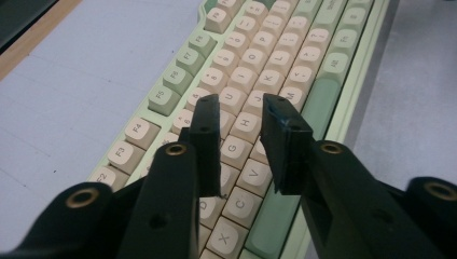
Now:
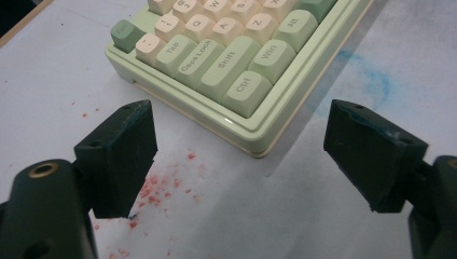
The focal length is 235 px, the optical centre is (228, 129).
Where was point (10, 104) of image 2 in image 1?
out of view
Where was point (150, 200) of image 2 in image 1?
out of view
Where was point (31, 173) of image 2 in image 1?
on the gripper
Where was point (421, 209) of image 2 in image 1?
on the gripper
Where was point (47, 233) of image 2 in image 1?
on the gripper
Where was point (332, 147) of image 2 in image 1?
on the gripper
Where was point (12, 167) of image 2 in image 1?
out of view
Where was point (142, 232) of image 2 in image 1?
out of view
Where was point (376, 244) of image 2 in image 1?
out of view
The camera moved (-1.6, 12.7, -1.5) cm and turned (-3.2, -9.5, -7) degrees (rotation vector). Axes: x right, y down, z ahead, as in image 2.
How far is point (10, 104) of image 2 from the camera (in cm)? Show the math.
Match in image 1: out of view, so can't triangulate
Depth ≈ 23.2 cm
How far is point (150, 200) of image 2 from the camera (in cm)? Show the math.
Match in image 1: out of view, so can't triangulate
Depth ≈ 13.7 cm
